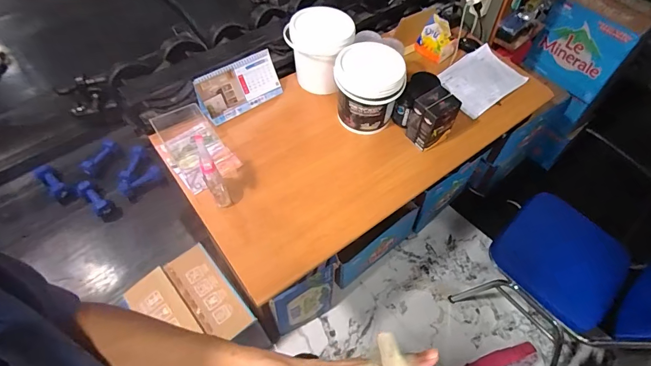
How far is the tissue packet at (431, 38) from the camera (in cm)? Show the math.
Edges: (448, 21), (425, 58)
Real size ≈ 16.8 cm
Size in pixels = √((448 - 425)² + (58 - 21)²) = 44 px
Focal length ≈ 380 px
Distance = focal length · real size / size in pixels = 380 · 16.8 / 44 = 145.1 cm
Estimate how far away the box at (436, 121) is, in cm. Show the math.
Edges: (452, 94), (411, 142)
Real size ≈ 19.3 cm
Size in pixels = √((452 - 411)² + (142 - 94)²) = 63 px
Distance = focal length · real size / size in pixels = 380 · 19.3 / 63 = 116.4 cm
